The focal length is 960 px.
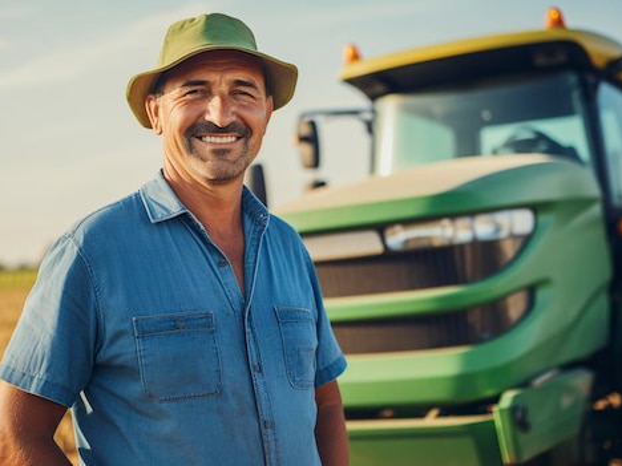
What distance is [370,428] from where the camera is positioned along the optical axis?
168 inches

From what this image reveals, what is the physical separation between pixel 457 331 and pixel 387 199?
68 centimetres

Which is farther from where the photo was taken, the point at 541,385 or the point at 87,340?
the point at 541,385

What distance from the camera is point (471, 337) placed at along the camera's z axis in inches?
170

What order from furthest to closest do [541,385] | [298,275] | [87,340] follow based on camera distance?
[541,385] > [298,275] > [87,340]

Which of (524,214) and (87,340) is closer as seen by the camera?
(87,340)

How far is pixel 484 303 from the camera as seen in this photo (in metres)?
4.34

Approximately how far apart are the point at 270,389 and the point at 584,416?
9.30 ft

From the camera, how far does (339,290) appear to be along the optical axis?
4.62m

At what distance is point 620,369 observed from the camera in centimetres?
505

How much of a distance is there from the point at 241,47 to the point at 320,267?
8.60ft

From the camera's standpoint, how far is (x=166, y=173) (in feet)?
7.52

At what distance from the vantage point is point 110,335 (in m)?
1.93

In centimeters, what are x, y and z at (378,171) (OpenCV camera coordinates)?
(39, -36, 558)

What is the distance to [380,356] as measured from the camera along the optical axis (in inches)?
176

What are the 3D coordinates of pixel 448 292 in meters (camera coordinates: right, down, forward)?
(0.62, 0.27, 4.33)

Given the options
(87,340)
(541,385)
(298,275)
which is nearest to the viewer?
(87,340)

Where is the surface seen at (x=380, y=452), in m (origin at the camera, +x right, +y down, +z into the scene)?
(0.31, 0.97, 4.26)

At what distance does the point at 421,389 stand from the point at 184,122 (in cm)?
239

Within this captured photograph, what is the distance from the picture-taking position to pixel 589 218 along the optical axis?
481 cm

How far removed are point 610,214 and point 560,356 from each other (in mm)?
1089

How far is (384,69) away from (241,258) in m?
3.41

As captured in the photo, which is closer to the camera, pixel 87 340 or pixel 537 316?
pixel 87 340
